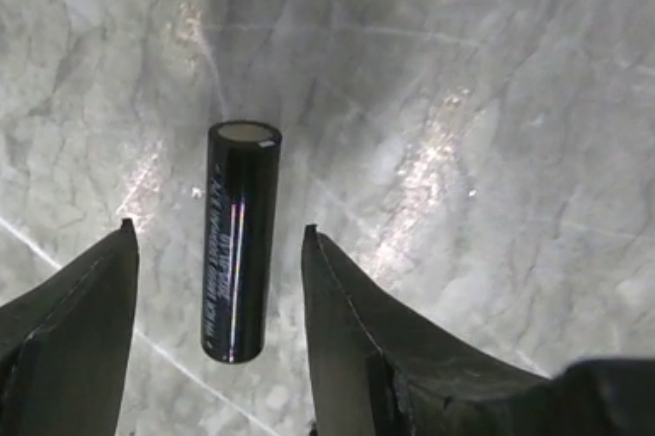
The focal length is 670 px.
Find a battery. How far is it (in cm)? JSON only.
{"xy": [242, 147], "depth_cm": 15.7}
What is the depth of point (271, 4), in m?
0.161
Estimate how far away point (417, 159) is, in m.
0.172
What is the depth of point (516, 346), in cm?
19.1
